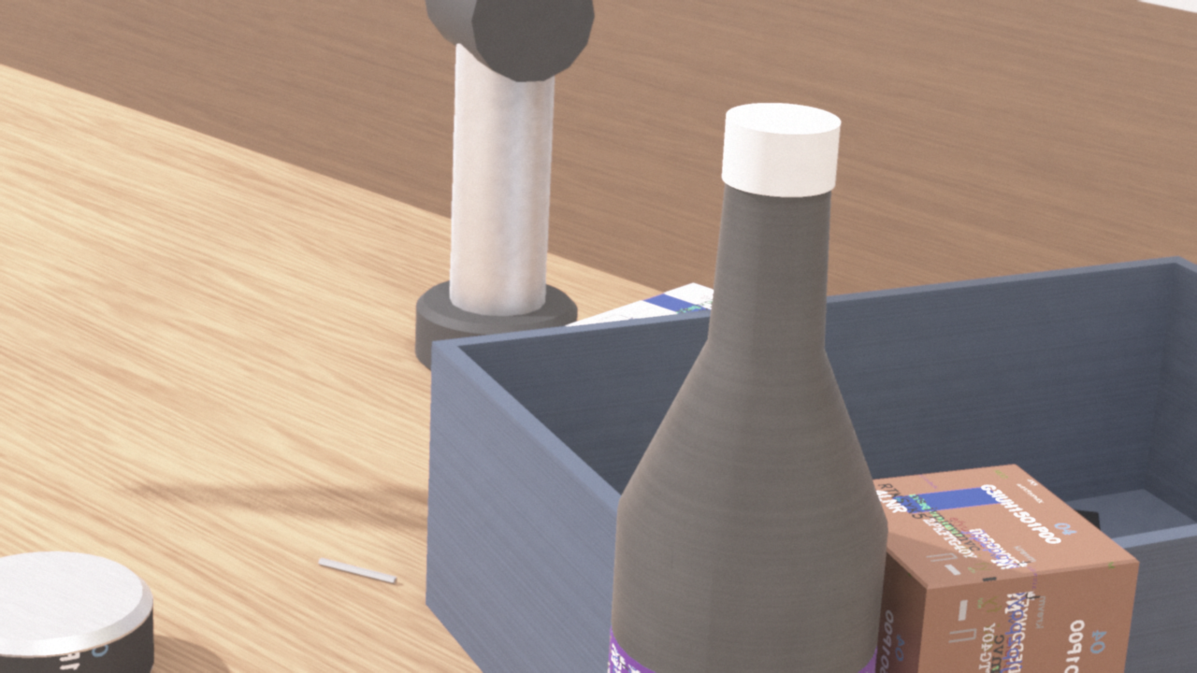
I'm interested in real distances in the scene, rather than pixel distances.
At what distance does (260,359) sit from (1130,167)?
3.357 meters

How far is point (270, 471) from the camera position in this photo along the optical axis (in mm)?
1129

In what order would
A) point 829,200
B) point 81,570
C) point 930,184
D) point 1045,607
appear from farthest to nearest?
point 930,184 > point 81,570 > point 1045,607 > point 829,200

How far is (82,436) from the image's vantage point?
1.158 m

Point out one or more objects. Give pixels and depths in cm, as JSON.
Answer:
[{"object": "bottle", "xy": [757, 448], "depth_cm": 62.7}]

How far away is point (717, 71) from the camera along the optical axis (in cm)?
494.4

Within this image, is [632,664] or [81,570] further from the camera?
[81,570]

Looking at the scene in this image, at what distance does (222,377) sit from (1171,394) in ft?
1.593

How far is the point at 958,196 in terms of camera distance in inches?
163.96

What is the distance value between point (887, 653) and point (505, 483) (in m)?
0.257

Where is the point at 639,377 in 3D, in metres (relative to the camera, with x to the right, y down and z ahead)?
(0.017, 0.017, 1.005)

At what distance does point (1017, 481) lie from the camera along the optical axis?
2.392 ft

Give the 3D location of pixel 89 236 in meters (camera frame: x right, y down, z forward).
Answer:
(-0.313, -0.062, 1.449)

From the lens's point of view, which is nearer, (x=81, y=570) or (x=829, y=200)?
(x=829, y=200)

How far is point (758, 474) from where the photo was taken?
0.627 metres

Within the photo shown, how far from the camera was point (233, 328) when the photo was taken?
1309 mm

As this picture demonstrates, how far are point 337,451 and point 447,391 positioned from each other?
21.4 cm

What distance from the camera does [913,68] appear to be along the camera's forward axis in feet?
16.570
